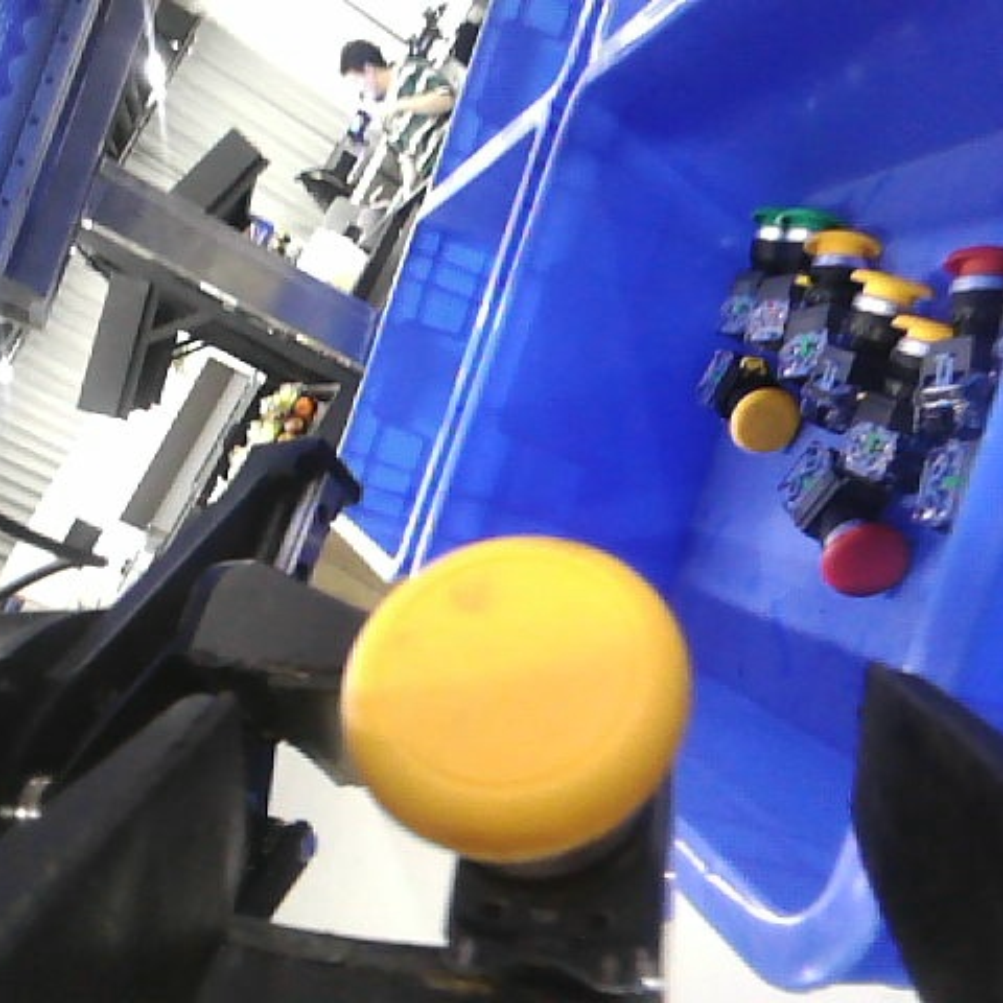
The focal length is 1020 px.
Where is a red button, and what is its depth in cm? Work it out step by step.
Pixel: (866, 554)
Edge pixels: (822, 560), (907, 560)
Span in pixels = 907 − 822 = 85 px
Real span ≈ 3.6 cm
Depth = focal length × real span ÷ span in pixels = 1020 × 3.6 ÷ 85 = 43.2 cm
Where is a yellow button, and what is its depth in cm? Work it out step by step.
Pixel: (515, 705)
Edge pixels: (343, 700), (688, 700)
Span in pixels = 688 − 343 = 345 px
Real span ≈ 3.5 cm
Depth = focal length × real span ÷ span in pixels = 1020 × 3.5 ÷ 345 = 10.3 cm
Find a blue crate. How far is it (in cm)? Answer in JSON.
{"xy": [918, 124], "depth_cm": 50.9}
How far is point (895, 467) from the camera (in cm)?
44.2
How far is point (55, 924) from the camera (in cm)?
7.5
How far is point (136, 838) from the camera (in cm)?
8.9
